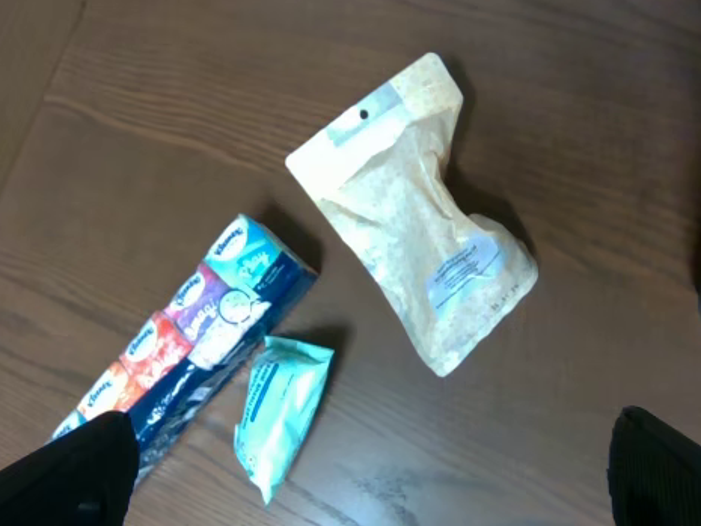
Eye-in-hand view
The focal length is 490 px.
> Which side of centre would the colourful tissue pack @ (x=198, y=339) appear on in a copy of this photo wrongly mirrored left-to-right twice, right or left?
Left
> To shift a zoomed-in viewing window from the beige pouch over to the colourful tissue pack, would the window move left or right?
Left
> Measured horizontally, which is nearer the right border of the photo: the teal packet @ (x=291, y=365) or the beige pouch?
The beige pouch
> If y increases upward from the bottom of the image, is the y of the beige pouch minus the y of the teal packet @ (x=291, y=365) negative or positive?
Positive
